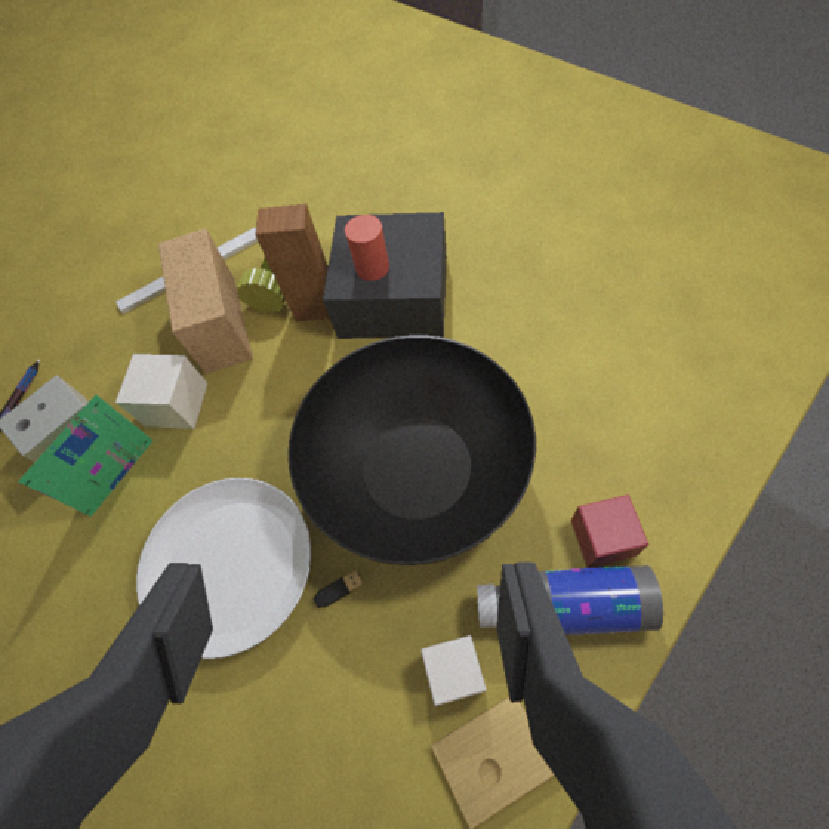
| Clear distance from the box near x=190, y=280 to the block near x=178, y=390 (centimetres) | 1 |
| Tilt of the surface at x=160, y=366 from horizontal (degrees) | 0 |
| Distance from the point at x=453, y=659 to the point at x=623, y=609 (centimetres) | 12 |
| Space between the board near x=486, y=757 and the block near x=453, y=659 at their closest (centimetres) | 1 |
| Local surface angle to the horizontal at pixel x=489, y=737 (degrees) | 0 |
